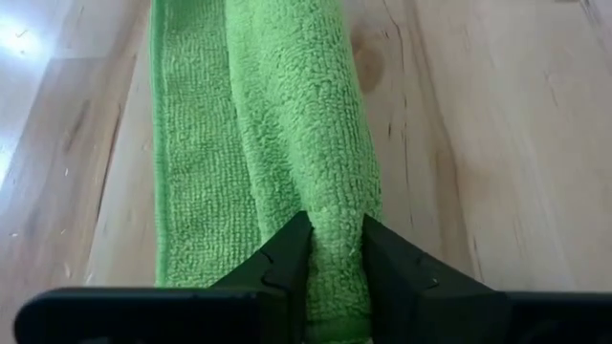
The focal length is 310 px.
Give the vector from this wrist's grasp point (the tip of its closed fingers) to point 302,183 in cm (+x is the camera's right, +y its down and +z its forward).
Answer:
(-1.2, -1.6, 0.6)

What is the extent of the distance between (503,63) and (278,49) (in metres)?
0.102

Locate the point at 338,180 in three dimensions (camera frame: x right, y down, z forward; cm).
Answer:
(1.1, 0.2, 11.0)

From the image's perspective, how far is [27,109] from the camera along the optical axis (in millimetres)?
136

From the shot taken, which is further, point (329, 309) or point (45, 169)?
point (45, 169)

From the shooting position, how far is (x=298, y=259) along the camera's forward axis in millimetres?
72

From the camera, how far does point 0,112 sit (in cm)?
13.5

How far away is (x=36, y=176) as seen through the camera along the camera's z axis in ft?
0.411

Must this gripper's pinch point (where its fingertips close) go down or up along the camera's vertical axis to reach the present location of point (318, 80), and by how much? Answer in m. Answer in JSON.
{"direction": "up", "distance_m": 0.055}

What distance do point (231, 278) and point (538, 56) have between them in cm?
16.4

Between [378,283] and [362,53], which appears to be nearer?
[378,283]

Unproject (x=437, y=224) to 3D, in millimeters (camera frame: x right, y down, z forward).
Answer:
(49, 19, 118)

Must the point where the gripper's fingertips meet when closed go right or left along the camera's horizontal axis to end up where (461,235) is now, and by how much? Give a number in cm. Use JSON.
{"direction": "right", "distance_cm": 4.8}

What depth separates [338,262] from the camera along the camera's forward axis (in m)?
0.100

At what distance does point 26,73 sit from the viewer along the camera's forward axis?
14.3 cm

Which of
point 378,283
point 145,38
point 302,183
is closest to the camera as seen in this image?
point 378,283

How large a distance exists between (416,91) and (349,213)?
6.8cm

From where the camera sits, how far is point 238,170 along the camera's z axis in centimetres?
13.8

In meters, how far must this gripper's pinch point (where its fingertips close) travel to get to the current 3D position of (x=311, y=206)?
0.012

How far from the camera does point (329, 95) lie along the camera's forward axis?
0.118 meters

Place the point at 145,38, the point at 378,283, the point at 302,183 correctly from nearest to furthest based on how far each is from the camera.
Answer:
the point at 378,283 < the point at 302,183 < the point at 145,38

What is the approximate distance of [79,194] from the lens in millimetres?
123

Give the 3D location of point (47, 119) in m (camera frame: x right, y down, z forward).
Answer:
(-0.115, -0.024, 0.134)

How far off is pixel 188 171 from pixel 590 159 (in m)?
0.169

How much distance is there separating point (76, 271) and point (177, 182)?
4.8 centimetres

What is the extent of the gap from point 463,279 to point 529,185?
0.083m

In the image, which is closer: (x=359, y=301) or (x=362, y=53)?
(x=359, y=301)
